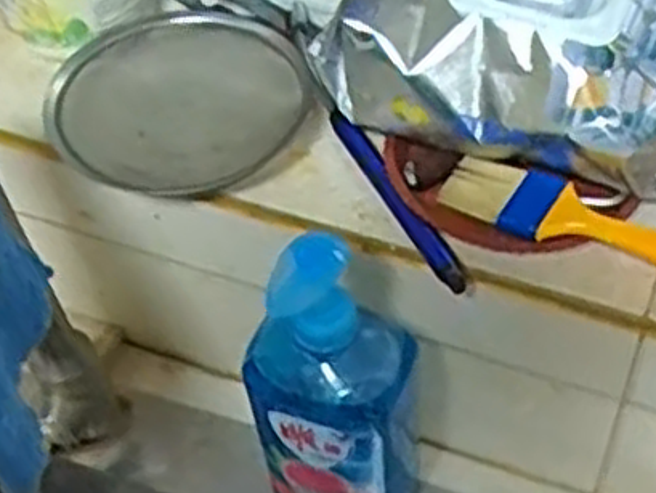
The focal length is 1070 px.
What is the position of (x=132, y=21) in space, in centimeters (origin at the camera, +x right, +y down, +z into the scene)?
(-13.3, -15.3, 75.0)

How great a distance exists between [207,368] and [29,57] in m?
0.274

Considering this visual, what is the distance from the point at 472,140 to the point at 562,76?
66 millimetres

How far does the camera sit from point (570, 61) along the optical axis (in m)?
0.580

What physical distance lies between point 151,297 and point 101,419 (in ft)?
0.335

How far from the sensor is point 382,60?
62.3cm

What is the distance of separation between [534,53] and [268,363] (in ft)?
0.756

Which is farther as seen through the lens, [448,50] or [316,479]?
[316,479]

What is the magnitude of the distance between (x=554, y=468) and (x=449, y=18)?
0.342m

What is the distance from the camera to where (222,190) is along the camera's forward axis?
0.667m

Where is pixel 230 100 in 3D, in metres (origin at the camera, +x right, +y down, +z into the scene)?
(-0.064, -0.095, 0.713)

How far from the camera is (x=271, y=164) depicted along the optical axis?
0.671 metres

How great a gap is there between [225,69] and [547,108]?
24.6 cm

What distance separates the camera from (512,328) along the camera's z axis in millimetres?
650

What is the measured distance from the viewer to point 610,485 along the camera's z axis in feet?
2.411

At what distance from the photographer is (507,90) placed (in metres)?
0.594

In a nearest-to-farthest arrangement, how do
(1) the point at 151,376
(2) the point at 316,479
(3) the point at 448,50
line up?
(3) the point at 448,50 → (2) the point at 316,479 → (1) the point at 151,376

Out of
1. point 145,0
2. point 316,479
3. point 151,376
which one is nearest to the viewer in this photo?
point 316,479

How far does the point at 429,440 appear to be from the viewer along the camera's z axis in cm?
77.1

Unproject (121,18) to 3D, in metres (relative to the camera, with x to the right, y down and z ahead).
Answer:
(-0.139, -0.154, 0.743)

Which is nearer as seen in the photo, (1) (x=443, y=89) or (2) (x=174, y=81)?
(1) (x=443, y=89)

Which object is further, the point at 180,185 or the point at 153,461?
the point at 153,461

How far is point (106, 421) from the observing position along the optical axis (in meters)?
0.793
